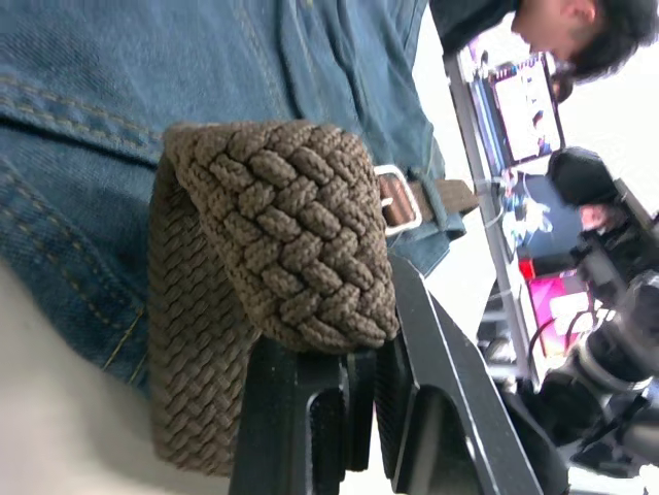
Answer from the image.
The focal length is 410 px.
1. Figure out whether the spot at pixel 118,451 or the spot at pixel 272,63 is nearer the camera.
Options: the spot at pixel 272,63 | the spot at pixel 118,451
the spot at pixel 118,451
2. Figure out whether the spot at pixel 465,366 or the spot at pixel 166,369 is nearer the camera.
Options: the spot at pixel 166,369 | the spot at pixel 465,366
the spot at pixel 465,366
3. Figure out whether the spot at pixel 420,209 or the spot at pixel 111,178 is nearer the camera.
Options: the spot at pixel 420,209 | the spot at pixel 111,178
the spot at pixel 111,178
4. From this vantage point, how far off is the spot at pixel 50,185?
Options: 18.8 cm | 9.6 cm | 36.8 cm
9.6 cm
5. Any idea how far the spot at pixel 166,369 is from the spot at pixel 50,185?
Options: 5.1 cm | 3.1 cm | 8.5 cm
5.1 cm
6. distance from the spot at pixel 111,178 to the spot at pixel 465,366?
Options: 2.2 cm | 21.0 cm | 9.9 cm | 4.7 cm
9.9 cm
